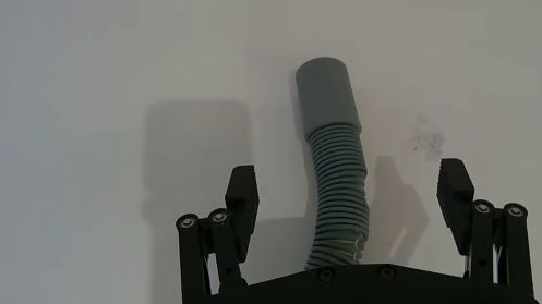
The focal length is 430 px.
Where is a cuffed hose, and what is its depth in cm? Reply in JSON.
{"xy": [341, 186], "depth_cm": 17.9}
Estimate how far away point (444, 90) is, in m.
0.238
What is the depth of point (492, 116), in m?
0.235
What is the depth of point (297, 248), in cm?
19.2
